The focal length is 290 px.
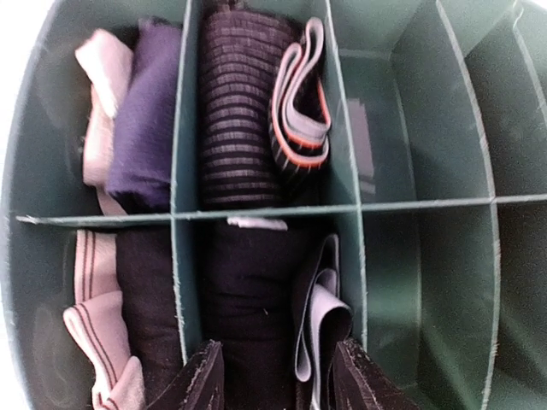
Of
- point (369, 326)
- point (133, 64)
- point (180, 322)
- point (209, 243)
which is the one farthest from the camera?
point (369, 326)

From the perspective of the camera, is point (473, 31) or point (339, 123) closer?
point (339, 123)

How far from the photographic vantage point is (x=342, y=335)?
9.0 cm

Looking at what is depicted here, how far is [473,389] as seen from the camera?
0.088 meters

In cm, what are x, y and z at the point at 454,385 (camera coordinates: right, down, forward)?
(8.7, 8.9, 10.4)

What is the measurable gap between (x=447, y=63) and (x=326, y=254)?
106 millimetres

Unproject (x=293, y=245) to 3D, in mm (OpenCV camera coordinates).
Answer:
(7, 15, 103)

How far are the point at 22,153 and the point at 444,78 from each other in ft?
0.597

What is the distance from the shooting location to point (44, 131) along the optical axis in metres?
0.087

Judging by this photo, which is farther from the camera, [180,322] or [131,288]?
[131,288]

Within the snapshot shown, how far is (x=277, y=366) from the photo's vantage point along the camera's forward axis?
0.098 metres

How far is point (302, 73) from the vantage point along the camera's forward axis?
10.8 cm

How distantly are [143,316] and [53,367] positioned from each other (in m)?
0.047

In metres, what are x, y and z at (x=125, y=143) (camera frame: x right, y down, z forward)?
(-0.056, -0.022, 0.098)

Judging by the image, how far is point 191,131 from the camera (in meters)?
0.104

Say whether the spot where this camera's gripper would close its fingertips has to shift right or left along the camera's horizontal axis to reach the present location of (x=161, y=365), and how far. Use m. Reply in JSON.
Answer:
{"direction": "left", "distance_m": 0.048}

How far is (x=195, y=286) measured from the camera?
0.322 feet

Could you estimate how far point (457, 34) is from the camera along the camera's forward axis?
0.137 meters

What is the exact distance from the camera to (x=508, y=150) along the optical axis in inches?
5.29

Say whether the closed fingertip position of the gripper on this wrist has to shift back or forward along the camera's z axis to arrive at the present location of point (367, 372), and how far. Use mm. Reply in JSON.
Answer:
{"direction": "back", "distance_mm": 27}

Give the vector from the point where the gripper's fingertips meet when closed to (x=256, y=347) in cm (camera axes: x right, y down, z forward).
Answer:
(-0.8, 0.1, 0.5)

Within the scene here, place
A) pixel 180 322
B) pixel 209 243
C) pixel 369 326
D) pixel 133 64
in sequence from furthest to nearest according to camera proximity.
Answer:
pixel 369 326
pixel 133 64
pixel 209 243
pixel 180 322

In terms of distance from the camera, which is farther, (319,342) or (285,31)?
(285,31)

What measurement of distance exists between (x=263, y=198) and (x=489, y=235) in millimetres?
92

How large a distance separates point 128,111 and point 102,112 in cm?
2.2

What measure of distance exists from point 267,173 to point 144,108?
56mm

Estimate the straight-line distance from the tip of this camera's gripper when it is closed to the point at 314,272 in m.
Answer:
0.031
